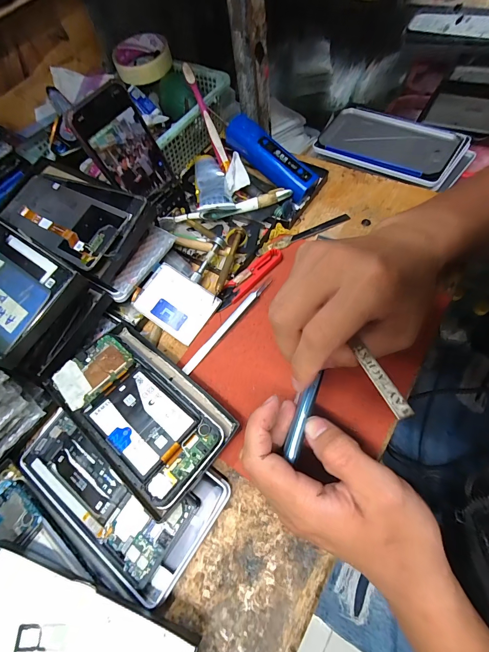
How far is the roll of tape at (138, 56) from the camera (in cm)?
48.7
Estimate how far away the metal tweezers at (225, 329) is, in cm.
33.6
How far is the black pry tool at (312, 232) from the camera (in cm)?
38.9
